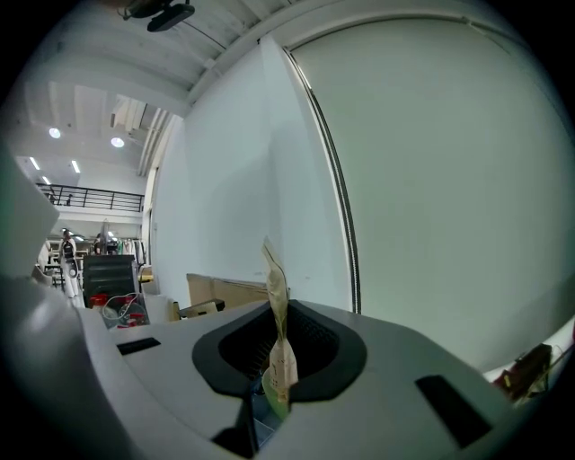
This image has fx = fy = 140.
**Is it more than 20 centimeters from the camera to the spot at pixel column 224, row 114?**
Yes

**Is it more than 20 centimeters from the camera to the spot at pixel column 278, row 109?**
Yes

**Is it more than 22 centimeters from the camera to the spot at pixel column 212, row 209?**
Yes

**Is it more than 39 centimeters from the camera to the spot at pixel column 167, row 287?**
Yes

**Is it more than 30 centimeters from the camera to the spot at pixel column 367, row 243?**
Yes

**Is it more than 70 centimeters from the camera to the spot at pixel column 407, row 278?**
No

